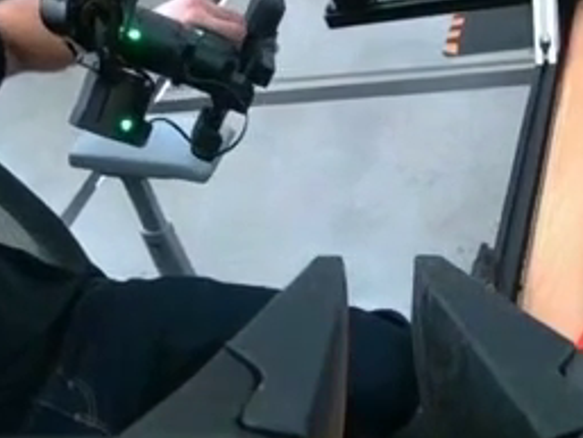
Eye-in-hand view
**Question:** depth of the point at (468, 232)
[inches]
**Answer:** 67.0 inches

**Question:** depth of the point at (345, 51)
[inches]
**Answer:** 96.0 inches

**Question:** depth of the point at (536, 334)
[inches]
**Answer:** 3.1 inches

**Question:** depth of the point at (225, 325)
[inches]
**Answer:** 32.8 inches

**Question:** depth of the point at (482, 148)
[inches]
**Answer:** 73.5 inches

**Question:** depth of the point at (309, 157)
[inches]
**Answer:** 83.8 inches

